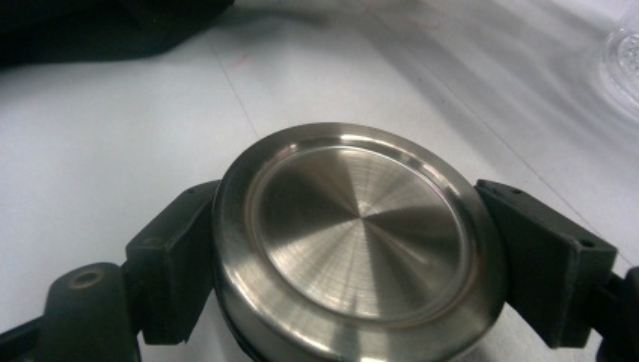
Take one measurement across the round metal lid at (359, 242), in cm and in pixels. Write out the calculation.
Real size: about 6.4 cm
Endpoints: (216, 242), (499, 242)
Apparent size = 499 - 216 = 283 px
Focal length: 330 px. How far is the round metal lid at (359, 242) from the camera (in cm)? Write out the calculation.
Distance = focal length * real size / apparent size = 330 * 6.4 / 283 = 7.5 cm
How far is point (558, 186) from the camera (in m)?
0.12
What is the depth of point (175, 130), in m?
0.14
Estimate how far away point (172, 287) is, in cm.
6.3
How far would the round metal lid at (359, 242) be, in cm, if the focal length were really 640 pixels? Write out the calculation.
Distance = focal length * real size / apparent size = 640 * 6.4 / 283 = 14.5 cm
